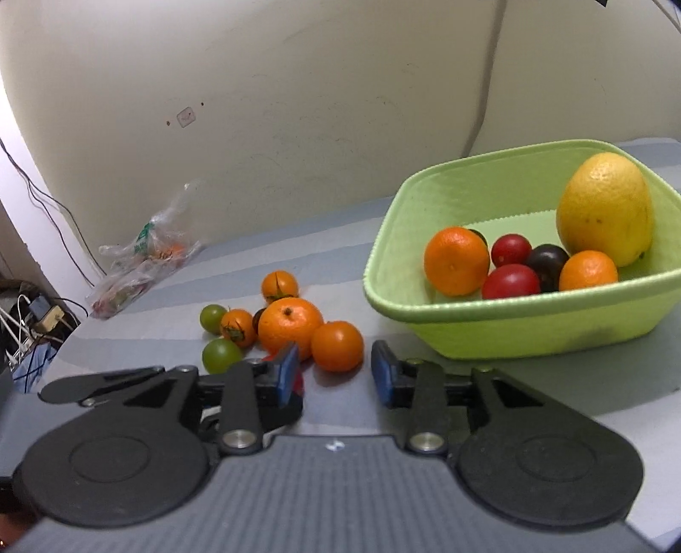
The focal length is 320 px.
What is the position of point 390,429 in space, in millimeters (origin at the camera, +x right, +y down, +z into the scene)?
(24, 66, 126)

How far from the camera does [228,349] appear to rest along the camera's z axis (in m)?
0.20

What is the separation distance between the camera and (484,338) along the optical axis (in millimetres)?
114

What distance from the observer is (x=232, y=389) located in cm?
8.0

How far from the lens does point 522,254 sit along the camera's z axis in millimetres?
155

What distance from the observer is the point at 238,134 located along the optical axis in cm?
40.9

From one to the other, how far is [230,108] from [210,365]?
0.36 meters

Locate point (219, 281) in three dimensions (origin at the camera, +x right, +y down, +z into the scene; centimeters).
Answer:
(-14.2, 0.6, 37.5)

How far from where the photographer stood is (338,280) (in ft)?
0.85

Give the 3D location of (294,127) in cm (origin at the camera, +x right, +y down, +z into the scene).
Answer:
(-5.2, -19.7, 38.7)

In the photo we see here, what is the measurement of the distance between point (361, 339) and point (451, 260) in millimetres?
65

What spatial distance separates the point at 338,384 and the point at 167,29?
0.51m

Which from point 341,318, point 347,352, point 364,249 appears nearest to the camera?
point 347,352

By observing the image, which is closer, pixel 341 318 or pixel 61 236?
pixel 341 318

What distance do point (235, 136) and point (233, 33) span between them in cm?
15.4

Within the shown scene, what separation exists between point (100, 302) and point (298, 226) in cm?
43.2

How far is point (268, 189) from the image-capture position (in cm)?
45.2

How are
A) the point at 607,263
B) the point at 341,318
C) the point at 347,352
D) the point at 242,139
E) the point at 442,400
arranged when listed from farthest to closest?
1. the point at 242,139
2. the point at 341,318
3. the point at 347,352
4. the point at 607,263
5. the point at 442,400

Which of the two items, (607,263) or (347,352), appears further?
(347,352)

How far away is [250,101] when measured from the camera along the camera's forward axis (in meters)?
0.37

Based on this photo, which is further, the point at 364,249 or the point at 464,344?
the point at 364,249

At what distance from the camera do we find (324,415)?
0.505 ft

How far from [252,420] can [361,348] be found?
10.8cm
